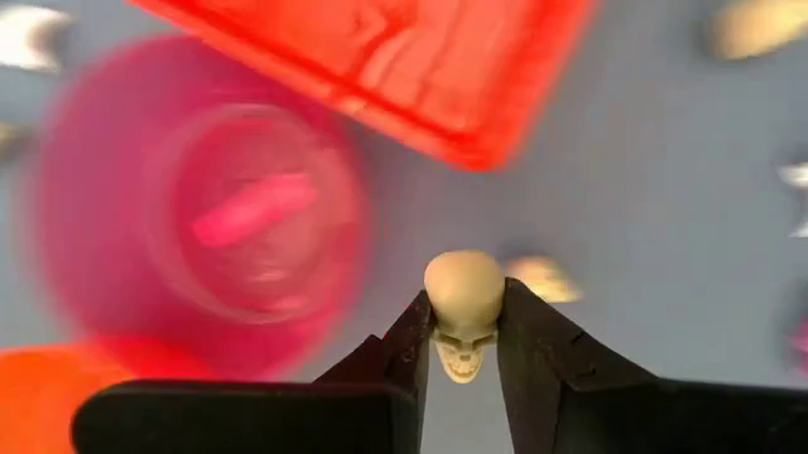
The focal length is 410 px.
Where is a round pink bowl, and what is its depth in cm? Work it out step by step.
Location: (195, 227)
Endpoints: (42, 141), (348, 302)
Size in the image = √((348 − 42)² + (302 − 141)²) = 346 px
Actual size ≈ 16.1 cm
Distance = focal length × actual size / size in the image = 410 × 16.1 / 346 = 19.1 cm
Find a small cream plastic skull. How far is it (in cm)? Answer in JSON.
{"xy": [463, 278], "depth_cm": 9.6}
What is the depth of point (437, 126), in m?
0.162
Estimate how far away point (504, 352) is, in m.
0.088
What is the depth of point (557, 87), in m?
0.157
